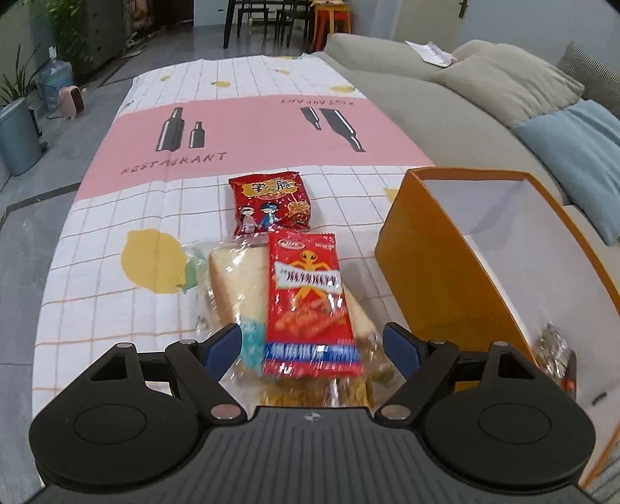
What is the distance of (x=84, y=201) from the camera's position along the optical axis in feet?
1.018

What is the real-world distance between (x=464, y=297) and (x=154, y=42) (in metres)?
4.678

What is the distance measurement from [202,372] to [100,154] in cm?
50.1

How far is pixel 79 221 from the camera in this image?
0.289 meters

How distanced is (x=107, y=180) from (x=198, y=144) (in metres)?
0.156

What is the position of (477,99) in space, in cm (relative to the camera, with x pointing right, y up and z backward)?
(54.6, 52.7, -72.7)

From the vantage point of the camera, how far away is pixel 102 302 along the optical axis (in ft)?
0.765

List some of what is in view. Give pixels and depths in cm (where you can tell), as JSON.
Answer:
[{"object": "red spicy-strip packet", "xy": [309, 302], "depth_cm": 20.1}, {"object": "wrapped snack", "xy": [553, 355]}, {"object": "open orange box", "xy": [446, 248], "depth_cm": 19.8}, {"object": "grey sofa", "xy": [446, 109], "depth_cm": 66.2}, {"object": "wrapped sandwich", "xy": [233, 282], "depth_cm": 20.8}]

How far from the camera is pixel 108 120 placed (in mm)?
1231

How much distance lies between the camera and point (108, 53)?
1935mm

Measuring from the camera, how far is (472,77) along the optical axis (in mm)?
729

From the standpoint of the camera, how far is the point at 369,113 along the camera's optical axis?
55.4cm

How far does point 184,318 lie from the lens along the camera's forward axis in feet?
0.786

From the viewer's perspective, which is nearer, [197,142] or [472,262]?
[472,262]

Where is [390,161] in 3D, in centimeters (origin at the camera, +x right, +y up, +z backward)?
(12.8, 15.9, -43.8)

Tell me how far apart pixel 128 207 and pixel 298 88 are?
1.586 feet

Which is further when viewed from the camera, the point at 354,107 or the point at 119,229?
the point at 354,107
